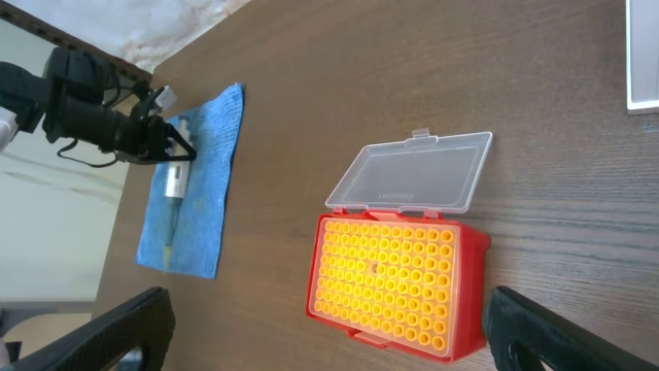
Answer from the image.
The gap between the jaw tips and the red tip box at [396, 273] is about 6 inches.
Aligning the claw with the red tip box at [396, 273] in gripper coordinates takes 2 inches right and 3 inches down.
